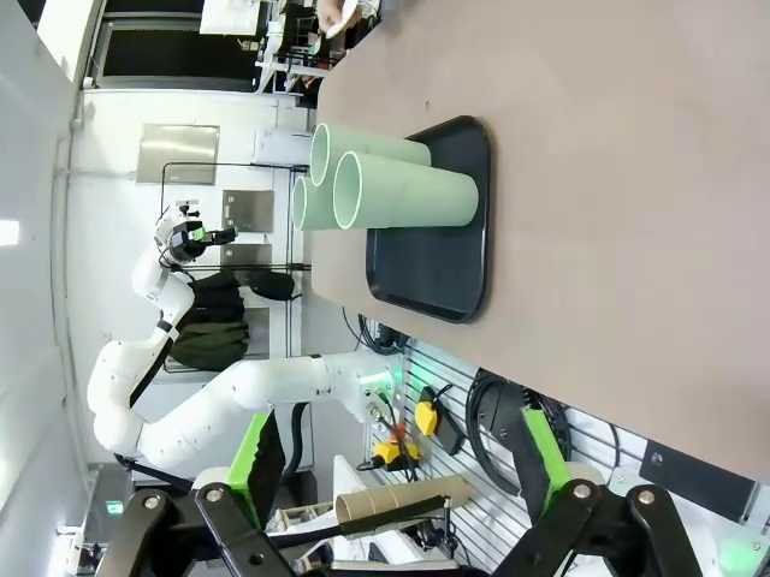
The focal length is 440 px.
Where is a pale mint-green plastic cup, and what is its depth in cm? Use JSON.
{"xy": [380, 192], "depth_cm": 44.6}
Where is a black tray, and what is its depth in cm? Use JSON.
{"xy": [428, 271], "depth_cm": 62.3}
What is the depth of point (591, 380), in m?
0.37
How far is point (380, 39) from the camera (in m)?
0.75
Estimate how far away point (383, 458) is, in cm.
94.1
